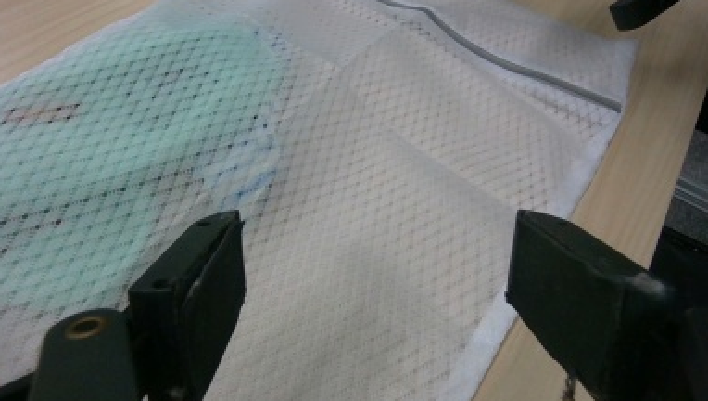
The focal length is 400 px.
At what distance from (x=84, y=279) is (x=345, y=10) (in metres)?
0.246

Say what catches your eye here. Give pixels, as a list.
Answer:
- white mesh bag [397,169]

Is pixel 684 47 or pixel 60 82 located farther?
pixel 684 47

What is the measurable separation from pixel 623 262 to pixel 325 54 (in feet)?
0.759

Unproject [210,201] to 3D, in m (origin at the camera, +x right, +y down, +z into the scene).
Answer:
(-0.070, 0.000, 0.195)

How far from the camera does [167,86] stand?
0.698 ft

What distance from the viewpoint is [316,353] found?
0.543ft

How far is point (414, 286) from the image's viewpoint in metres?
0.186

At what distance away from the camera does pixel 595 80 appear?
11.16 inches

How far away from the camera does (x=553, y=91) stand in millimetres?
274

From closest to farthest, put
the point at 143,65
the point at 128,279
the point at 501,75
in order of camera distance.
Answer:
the point at 128,279 < the point at 143,65 < the point at 501,75

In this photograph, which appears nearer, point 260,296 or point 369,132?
point 260,296

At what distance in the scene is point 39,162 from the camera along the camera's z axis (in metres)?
0.183

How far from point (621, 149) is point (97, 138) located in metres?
0.298

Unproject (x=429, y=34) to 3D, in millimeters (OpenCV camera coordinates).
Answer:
(55, -121, 295)

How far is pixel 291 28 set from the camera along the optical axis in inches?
11.00

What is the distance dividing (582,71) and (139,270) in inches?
12.13

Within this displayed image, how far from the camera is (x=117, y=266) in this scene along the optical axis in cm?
17.2
